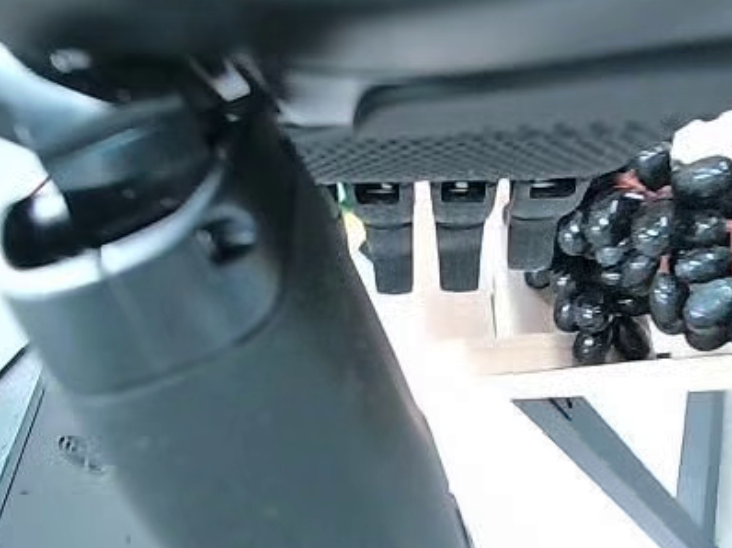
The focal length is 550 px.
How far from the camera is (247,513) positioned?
0.060m

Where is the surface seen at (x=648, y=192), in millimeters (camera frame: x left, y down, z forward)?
(-118, -34, 231)

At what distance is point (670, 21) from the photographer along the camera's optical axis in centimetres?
4.3

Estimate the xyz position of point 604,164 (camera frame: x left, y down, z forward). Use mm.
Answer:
(-35, -16, 82)

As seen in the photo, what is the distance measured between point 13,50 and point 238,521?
0.161 ft

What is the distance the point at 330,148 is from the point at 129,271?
0.032 m

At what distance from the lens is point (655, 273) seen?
210 millimetres

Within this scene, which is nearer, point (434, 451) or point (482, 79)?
point (482, 79)

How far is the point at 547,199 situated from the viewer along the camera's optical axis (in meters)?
0.133

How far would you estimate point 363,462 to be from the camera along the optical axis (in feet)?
0.207

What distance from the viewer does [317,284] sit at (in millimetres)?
59

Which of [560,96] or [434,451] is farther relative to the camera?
[434,451]

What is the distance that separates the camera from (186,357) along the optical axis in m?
0.053

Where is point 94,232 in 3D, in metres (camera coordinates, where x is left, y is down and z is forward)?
(0.024, -0.004, 0.052)

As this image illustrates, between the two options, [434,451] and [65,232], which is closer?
[65,232]

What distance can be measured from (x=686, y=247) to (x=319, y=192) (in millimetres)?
191

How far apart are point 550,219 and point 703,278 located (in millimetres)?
91

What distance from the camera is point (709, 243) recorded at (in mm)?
204

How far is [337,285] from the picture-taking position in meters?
0.062

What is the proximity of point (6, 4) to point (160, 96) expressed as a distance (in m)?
0.012
